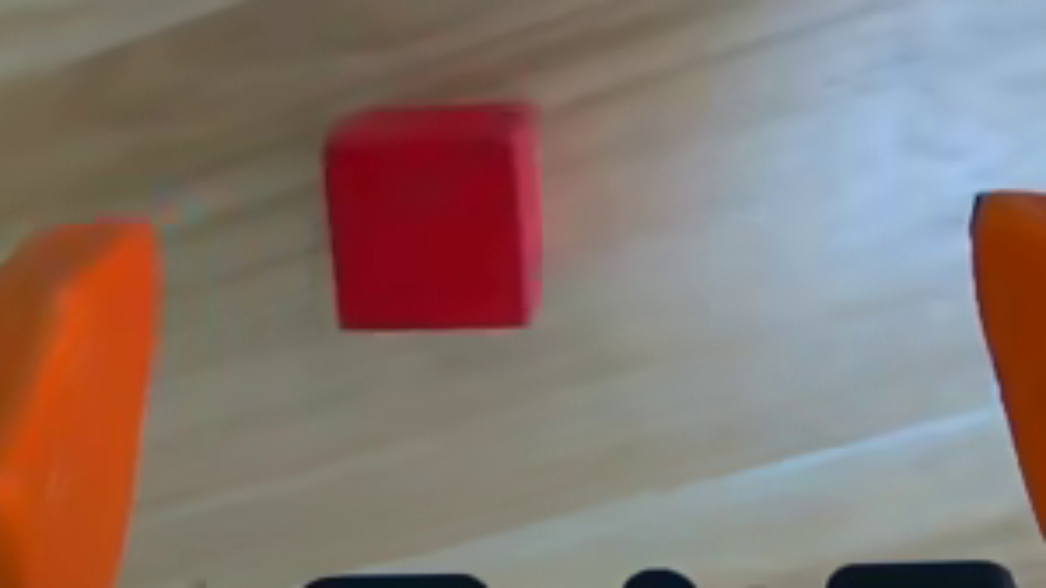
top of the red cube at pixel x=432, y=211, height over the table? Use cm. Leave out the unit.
4.3
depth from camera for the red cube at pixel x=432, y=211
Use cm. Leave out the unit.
27.7
